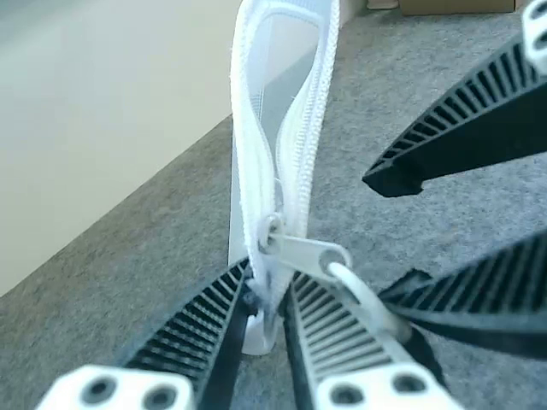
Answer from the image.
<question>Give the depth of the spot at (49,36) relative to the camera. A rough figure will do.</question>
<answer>about 40 cm</answer>
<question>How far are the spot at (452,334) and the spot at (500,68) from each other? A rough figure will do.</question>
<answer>about 7 cm</answer>
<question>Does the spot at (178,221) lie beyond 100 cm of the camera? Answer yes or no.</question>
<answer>no</answer>
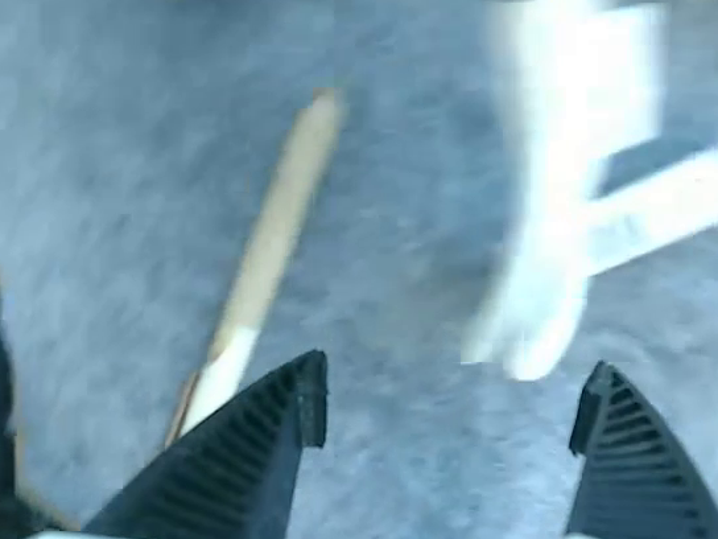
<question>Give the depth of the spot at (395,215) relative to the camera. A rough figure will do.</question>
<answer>about 16 cm</answer>
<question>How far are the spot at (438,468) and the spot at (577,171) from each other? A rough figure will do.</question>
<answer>about 9 cm</answer>
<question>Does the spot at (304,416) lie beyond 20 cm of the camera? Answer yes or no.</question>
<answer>no</answer>
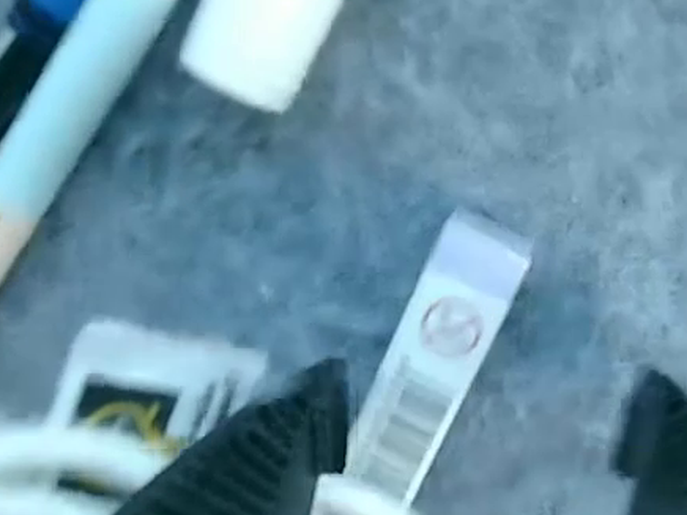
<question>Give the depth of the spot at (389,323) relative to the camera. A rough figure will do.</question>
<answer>about 14 cm</answer>
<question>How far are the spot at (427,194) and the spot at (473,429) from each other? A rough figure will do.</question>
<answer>about 5 cm</answer>
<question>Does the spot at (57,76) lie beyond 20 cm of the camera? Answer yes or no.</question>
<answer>no</answer>
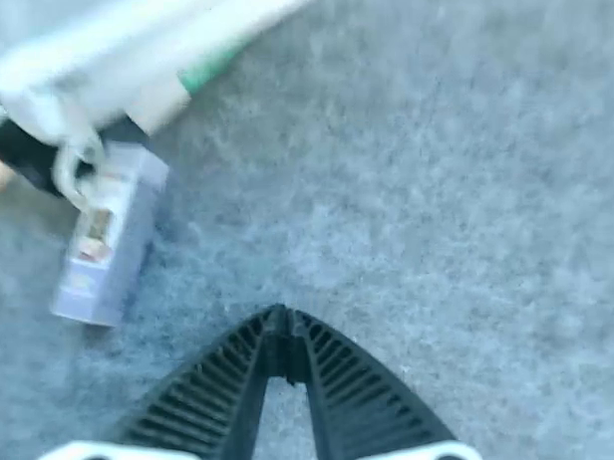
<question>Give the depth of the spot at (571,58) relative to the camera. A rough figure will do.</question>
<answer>about 17 cm</answer>
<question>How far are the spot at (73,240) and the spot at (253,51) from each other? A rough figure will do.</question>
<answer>about 10 cm</answer>
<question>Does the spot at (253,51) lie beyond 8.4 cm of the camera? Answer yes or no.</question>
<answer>yes</answer>
